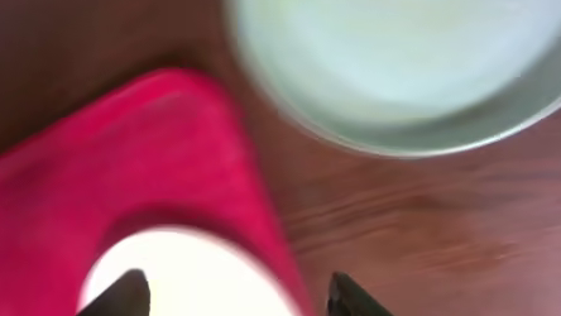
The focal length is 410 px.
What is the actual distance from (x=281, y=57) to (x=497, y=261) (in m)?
0.165

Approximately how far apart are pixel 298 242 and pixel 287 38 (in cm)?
12.9

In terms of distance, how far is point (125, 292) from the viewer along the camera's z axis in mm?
78

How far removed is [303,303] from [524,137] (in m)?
0.162

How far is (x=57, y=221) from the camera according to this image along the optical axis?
33.6cm

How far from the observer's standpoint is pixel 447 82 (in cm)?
22.9

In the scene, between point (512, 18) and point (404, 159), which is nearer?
point (512, 18)

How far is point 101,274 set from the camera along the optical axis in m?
0.318

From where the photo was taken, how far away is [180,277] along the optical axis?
11.86 inches

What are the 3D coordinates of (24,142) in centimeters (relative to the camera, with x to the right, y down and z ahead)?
(-22.3, -1.3, 33.4)

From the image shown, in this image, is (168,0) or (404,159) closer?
(404,159)

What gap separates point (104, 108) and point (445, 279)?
0.253 m

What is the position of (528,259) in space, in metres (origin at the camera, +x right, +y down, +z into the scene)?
(0.131, 0.054, 0.234)

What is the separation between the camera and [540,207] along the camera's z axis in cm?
22.9

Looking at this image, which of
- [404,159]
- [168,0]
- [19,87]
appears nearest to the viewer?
[404,159]

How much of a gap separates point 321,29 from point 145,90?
12.8cm

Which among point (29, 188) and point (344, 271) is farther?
point (29, 188)

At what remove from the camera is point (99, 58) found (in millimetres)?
300

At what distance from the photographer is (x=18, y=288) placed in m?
0.365

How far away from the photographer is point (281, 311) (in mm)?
281

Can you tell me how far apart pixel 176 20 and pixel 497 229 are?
0.235 meters

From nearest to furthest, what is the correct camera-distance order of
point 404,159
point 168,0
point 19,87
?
point 404,159, point 168,0, point 19,87

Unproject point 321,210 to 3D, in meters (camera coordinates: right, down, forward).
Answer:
(0.025, 0.033, 0.265)
